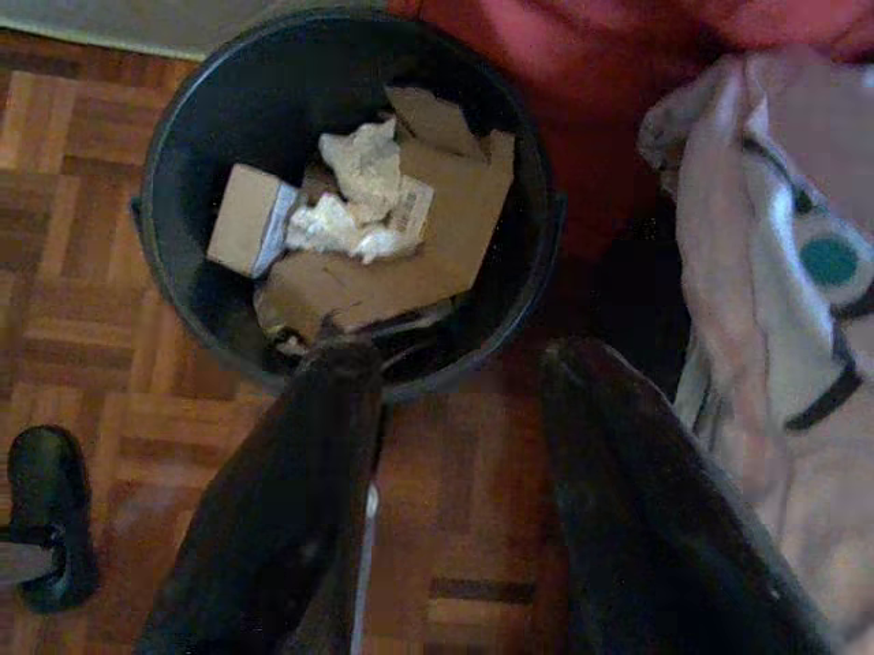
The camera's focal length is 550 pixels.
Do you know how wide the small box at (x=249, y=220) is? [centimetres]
5.6
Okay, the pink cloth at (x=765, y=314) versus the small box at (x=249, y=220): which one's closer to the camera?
pink cloth
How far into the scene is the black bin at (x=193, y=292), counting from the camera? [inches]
15.5
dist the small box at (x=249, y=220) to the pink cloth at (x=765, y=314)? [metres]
0.369
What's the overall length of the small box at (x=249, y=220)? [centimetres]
8.2
